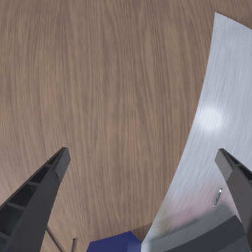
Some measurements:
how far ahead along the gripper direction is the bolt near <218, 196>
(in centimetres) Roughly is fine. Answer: 2 centimetres
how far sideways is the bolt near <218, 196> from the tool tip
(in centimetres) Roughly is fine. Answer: right 9 centimetres
